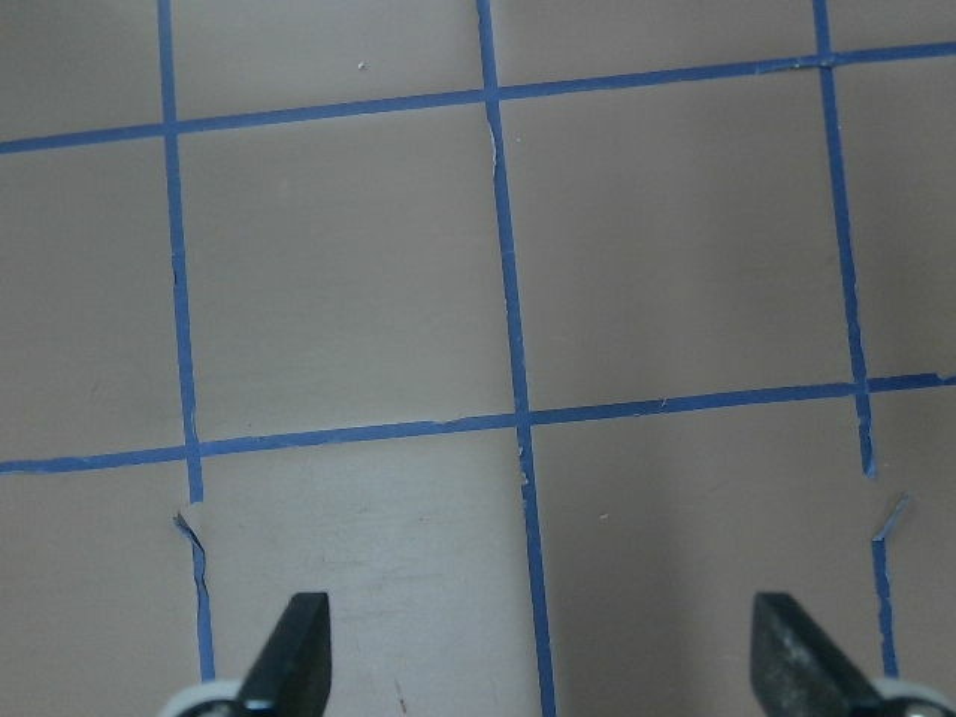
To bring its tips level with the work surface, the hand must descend 333 mm.
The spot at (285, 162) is 0 mm above the work surface.
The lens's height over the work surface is 496 mm.
